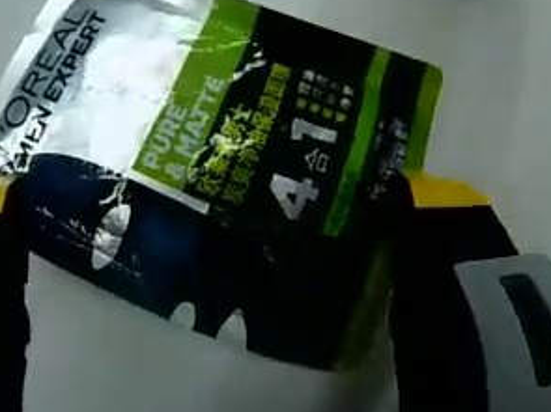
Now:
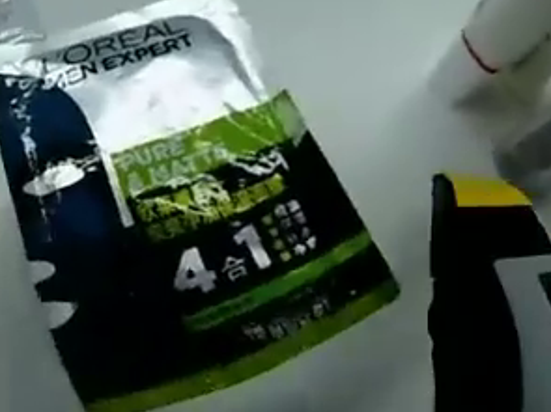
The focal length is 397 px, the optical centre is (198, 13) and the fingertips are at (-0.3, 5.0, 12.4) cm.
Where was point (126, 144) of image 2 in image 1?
[135, 147]
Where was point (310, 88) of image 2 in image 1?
out of view
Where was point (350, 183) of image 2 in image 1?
[327, 21]
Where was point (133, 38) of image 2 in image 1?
[51, 55]
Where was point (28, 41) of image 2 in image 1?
out of view
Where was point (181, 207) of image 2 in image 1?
[231, 154]
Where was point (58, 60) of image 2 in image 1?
[6, 132]
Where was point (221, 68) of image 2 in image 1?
[148, 16]
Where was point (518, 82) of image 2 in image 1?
out of view
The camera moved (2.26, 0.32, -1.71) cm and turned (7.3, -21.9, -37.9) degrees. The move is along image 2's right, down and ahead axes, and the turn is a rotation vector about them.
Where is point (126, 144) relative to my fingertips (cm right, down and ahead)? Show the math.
Match in image 1: (135, 147)
Lens distortion: small
With the camera's turn undone = (135, 147) rotated by (-7.3, 21.9, 37.9) degrees = (190, 178)
Disparity in x = 190 - 126 = 64 px
Pixels from centre = 190 - 198 = -8 px
Depth = (focal length * move right - pixels from centre * move ahead) / disparity = (397 * 2.26 - (-8) * (-1.71)) / 64 = (897.22 - 13.68) / 64 = 883.54 / 64 = 13.8 cm
Right of the camera ~ -2.7 cm
Down from the camera ~ 4.8 cm
Offset = (right, down, depth) - fingertips = (-2.7, 4.8, 13.8) - (-0.3, 5.0, 12.4) = (-2.4, -0.2, 1.4) cm
Would closing now pinch that exact spot? maybe
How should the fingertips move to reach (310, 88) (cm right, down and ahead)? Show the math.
Match in image 1: out of view, so can't triangulate
Estimated depth ~ 16.1 cm
Right of the camera ~ 4.8 cm
Down from the camera ~ 3.2 cm
Offset = (right, down, depth) - fingertips = (4.8, 3.2, 16.1) - (-0.3, 5.0, 12.4) = (5.1, -1.8, 3.7) cm
Would closing now pinch that exact spot? no
